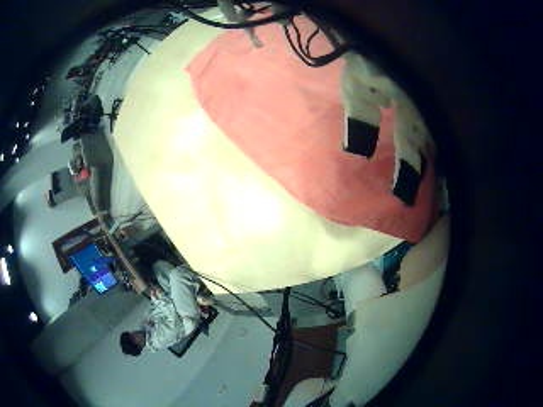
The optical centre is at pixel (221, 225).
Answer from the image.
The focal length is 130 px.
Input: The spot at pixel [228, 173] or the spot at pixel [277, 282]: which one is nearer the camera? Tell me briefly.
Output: The spot at pixel [228, 173], by the look of it.
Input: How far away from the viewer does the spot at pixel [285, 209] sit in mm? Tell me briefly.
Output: It's about 194 mm away.
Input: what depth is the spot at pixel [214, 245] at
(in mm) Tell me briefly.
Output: I'd say 310 mm.
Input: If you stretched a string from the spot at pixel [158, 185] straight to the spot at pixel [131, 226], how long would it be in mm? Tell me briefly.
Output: It comes to 2648 mm.
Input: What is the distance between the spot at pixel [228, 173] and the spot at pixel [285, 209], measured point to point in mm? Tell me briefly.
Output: approx 117 mm
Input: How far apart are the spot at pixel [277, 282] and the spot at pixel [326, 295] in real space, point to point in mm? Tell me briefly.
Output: Estimated: 357 mm.
